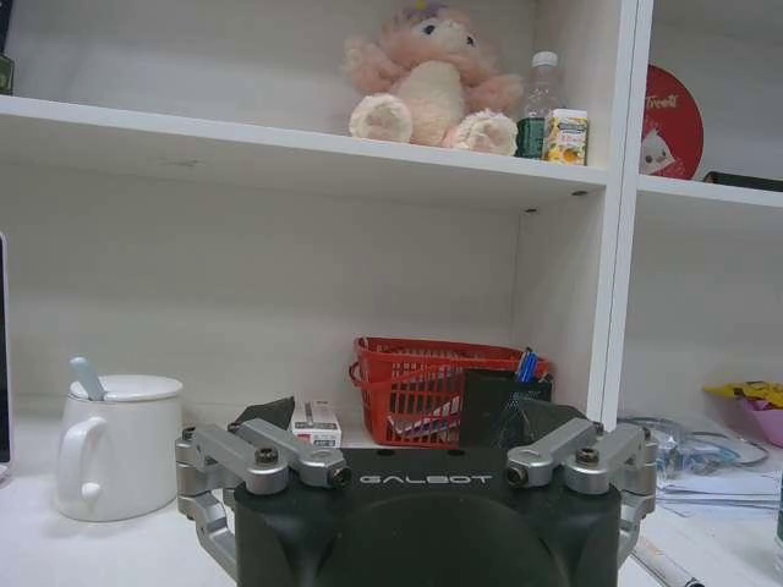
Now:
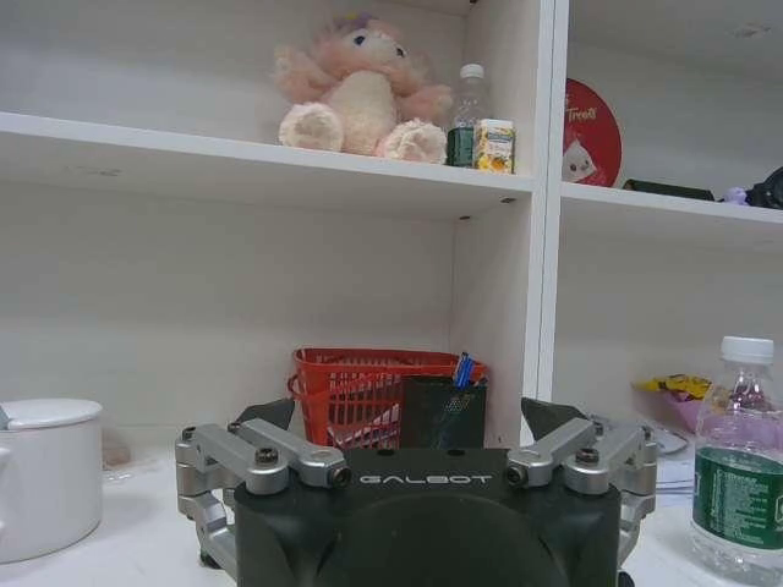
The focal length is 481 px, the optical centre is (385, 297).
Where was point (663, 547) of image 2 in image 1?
[743, 563]
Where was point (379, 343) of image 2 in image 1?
[439, 334]
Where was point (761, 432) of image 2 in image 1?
out of view
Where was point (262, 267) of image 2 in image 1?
[326, 256]
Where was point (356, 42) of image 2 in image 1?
[426, 31]
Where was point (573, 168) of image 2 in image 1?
[648, 159]
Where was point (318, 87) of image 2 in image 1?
[387, 78]
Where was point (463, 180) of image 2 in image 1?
[532, 172]
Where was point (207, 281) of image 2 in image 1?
[274, 269]
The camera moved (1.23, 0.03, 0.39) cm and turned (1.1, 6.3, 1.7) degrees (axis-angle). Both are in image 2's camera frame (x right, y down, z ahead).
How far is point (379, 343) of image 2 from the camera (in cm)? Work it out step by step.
Match in image 1: (439, 334)
Lens distortion: small
Without the rotation = (439, 334) rotated by (-1.1, -6.3, -1.7) degrees = (387, 342)
Disparity in x = 387 - 379 = 8 px, too small to triangulate
Estimated depth ≈ 75.3 cm
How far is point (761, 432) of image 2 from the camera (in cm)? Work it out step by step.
Match in image 1: out of view, so can't triangulate
Estimated depth ≈ 34.3 cm
